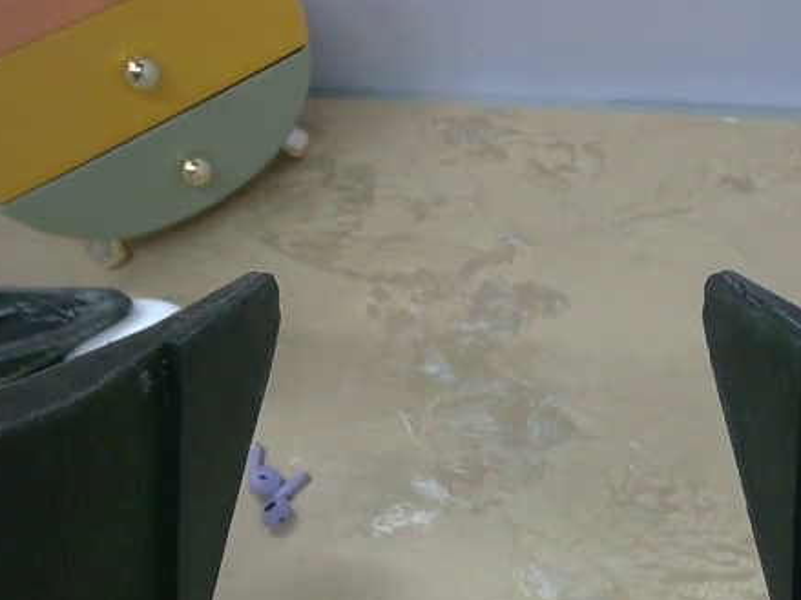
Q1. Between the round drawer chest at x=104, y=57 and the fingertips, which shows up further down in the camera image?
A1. The fingertips

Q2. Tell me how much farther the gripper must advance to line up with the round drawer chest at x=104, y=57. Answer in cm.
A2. 24.9 cm

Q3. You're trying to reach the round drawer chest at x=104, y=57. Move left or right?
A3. Left

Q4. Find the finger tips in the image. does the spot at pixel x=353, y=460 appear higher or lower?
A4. Lower

